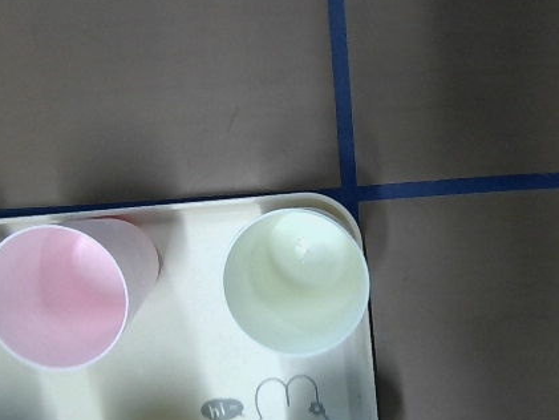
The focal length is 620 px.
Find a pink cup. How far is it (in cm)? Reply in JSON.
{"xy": [63, 286], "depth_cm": 37.2}
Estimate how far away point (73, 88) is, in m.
0.378
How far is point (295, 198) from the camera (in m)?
0.386
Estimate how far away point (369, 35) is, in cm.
37.4
